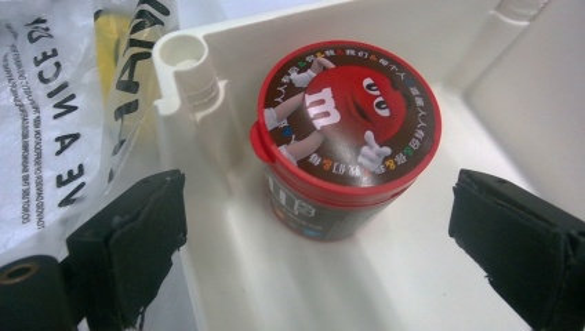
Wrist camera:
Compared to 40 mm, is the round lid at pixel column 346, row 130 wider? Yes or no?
yes
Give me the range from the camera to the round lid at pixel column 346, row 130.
97 mm
